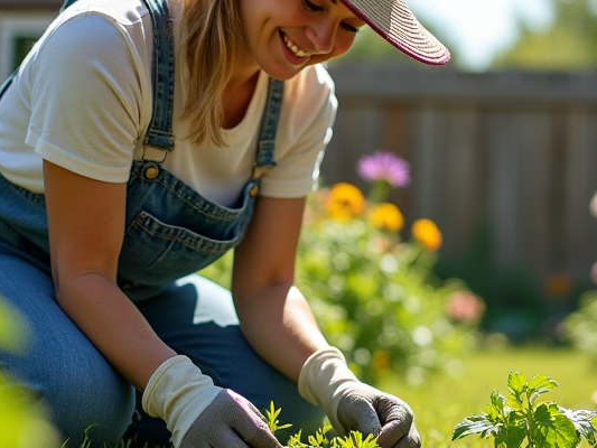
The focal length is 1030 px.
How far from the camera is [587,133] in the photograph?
6105 mm

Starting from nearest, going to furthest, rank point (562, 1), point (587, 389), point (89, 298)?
point (89, 298), point (587, 389), point (562, 1)

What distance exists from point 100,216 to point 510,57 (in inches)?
963

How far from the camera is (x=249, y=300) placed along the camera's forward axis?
83.5 inches

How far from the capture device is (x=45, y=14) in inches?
202

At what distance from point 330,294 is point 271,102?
5.04 ft

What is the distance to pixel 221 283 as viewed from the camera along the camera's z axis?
310cm

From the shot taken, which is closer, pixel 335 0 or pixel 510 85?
pixel 335 0

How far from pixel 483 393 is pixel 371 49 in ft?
81.2

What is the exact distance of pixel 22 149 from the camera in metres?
1.96

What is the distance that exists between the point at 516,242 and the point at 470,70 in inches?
42.2

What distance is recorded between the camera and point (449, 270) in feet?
19.8

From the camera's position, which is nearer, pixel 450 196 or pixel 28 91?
pixel 28 91

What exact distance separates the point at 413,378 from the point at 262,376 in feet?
4.80

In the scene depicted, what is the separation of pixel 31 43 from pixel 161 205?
3.50 metres

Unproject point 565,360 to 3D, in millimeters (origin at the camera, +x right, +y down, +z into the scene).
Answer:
(1214, 620, 4632)

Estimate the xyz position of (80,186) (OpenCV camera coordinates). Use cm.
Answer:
(-36, -6, 171)

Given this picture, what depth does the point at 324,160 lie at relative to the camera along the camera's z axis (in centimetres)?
604

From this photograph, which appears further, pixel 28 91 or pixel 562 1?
pixel 562 1

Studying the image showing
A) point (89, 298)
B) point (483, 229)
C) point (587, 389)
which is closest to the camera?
point (89, 298)

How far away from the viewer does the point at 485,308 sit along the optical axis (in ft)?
19.5

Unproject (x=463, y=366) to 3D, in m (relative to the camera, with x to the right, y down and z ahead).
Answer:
(0.63, 0.55, 3.91)

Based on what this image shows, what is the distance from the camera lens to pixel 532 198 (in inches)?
243
